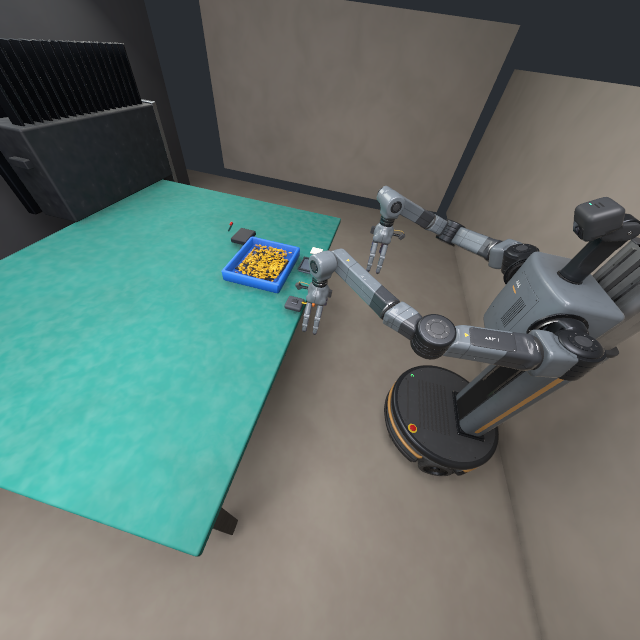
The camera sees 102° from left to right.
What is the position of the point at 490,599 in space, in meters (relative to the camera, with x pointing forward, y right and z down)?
(1.137, 0.757, 1.241)

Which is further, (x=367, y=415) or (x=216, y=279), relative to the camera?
(x=367, y=415)

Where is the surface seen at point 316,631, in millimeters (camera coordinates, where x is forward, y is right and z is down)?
(1023, -14, 1244)

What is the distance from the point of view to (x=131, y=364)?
0.935 m

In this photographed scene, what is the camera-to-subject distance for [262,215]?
1.797m

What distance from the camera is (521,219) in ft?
6.449

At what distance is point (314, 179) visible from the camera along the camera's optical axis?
158.80 inches

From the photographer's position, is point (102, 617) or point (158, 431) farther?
point (102, 617)

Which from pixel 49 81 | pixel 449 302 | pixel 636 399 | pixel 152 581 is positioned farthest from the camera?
pixel 449 302

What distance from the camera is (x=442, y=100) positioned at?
3.060 meters

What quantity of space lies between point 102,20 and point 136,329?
2.388 m

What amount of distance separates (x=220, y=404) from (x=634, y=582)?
58.38 inches

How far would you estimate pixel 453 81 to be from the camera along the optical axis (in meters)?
2.929

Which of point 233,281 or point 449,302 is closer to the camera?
point 233,281

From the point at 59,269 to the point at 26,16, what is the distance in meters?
1.534

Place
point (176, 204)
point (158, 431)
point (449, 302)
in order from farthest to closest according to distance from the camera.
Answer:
1. point (449, 302)
2. point (176, 204)
3. point (158, 431)

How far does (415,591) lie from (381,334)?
1471 mm

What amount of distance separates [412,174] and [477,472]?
12.161 feet

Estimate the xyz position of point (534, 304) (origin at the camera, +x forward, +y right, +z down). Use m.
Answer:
(0.782, 0.655, -0.047)

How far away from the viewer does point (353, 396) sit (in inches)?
67.93

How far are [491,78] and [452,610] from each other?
4502 mm

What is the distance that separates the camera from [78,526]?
3.790 feet

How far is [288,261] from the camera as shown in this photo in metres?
1.433
